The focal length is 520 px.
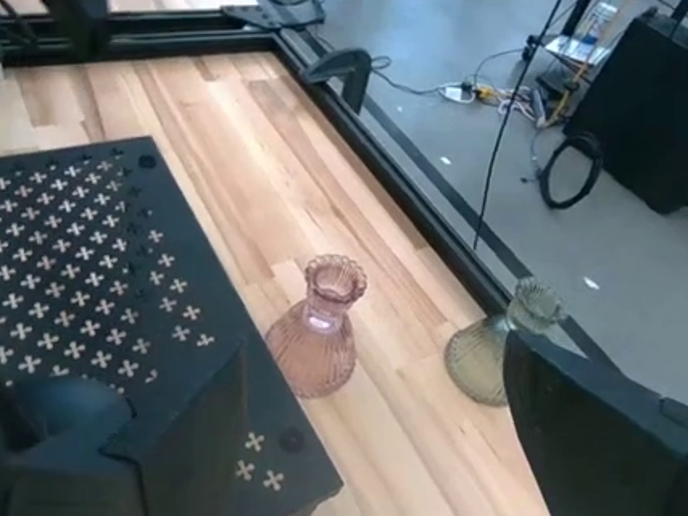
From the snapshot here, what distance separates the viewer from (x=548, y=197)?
2064mm

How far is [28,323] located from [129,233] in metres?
0.06

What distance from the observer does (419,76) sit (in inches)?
100.28

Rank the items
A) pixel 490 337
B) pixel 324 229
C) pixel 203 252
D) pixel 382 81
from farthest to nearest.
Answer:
pixel 382 81
pixel 324 229
pixel 490 337
pixel 203 252

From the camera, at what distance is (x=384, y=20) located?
2902 millimetres

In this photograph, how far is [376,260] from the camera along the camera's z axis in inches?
18.29

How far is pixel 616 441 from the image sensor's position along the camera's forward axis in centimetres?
7.2

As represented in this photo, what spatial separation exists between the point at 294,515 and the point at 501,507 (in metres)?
0.21

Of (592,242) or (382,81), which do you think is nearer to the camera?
(592,242)

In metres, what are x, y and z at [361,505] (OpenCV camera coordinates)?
(0.011, 0.153, 0.320)

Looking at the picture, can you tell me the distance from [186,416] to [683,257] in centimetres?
238.6

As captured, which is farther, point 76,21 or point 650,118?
point 650,118

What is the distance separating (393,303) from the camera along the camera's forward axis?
1.432 ft

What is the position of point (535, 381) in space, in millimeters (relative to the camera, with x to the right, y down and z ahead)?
(34, 22, 93)

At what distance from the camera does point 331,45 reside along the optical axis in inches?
100.79

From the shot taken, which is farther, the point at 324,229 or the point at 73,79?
the point at 73,79

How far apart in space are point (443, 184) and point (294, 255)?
1644 mm

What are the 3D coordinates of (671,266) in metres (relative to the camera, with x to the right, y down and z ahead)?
(1.231, 0.034, 1.976)

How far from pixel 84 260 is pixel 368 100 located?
218.9 cm

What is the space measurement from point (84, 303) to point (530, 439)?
0.616ft

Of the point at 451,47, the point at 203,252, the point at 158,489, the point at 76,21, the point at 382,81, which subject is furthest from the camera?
the point at 451,47

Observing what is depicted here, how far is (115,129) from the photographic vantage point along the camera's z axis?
1.631 feet

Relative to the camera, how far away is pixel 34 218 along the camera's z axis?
0.787 ft
